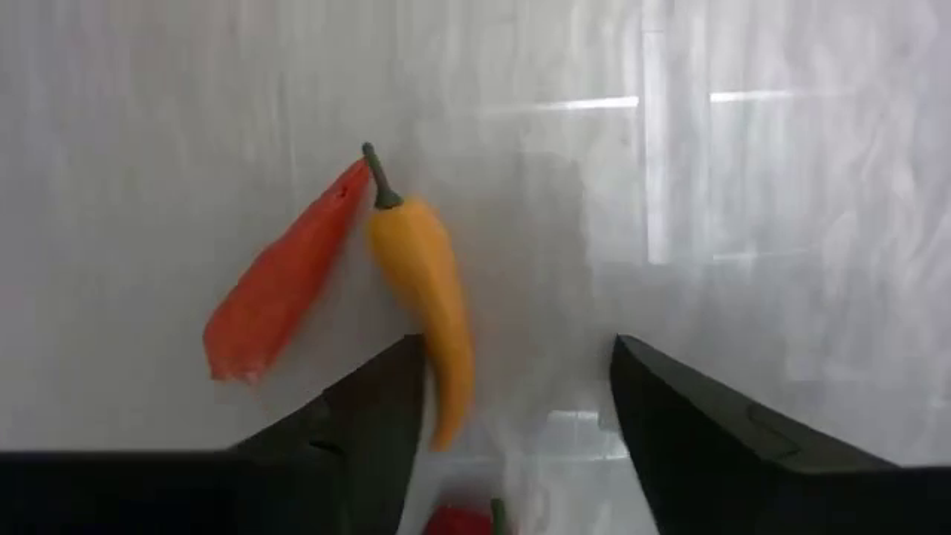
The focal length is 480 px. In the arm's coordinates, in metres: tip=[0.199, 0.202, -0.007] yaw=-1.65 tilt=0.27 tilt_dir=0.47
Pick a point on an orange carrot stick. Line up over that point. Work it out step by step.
Orange carrot stick: at (283, 283)
Spot straight below the gripper: (524, 353)
Offset right in the picture ≈ -0.047 m
Offset up in the picture ≈ 0.017 m
Picture right, in the arm's axes = (cos(yaw), sin(yaw)) = (cos(-1.65), sin(-1.65)) = (-0.079, -0.997)
Picture up, in the arm's axes = (-sin(yaw), cos(yaw)) = (0.997, -0.079)
Move = offset right · picture right + offset up · picture up = -0.047 · (-0.079, -0.997) + 0.017 · (0.997, -0.079) = (0.021, 0.046) m
New position = tip + move = (0.199, 0.202) + (0.021, 0.046) = (0.220, 0.248) m
Length of the move = √(0.021² + 0.046²) = 0.051 m
Lined up to begin with (within 0.02 m)? 0.051 ≥ 0.02, so no
